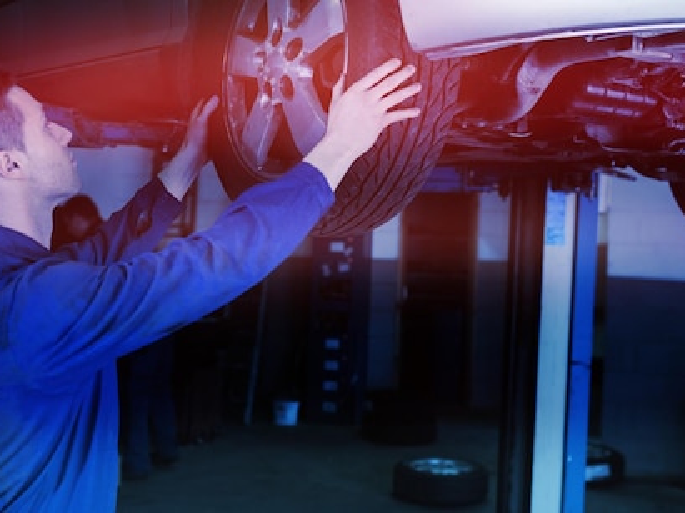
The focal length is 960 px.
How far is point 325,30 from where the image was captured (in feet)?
6.93

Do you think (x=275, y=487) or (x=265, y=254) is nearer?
(x=265, y=254)

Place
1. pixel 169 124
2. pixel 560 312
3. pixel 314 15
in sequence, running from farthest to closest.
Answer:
pixel 560 312 → pixel 169 124 → pixel 314 15

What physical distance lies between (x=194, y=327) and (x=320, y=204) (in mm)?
5674

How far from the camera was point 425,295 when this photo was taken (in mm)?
8946

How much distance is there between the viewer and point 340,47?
7.12 ft

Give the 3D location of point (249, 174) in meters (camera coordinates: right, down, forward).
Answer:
(-0.23, -0.20, 2.35)

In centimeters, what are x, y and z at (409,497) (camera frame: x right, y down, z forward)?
(40, 145, 577)

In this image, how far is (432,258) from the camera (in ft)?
29.4

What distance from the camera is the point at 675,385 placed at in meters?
6.93

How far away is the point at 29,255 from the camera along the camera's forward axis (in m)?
1.72

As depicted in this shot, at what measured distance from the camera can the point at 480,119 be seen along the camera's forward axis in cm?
237

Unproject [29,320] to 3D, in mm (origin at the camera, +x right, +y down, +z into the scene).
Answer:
(-491, 101, 1514)

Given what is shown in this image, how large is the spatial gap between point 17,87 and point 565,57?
1103 millimetres

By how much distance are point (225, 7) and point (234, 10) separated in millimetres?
51

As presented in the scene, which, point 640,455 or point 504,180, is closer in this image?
point 504,180

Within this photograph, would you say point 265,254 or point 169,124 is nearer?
point 265,254

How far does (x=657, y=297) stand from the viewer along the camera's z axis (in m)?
6.99

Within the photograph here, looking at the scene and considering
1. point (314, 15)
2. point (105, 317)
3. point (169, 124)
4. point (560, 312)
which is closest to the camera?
point (105, 317)

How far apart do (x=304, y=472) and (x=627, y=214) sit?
3.03m

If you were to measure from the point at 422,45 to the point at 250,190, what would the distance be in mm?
539

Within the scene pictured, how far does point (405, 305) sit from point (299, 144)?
6.72 metres

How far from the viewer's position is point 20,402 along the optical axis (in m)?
1.62
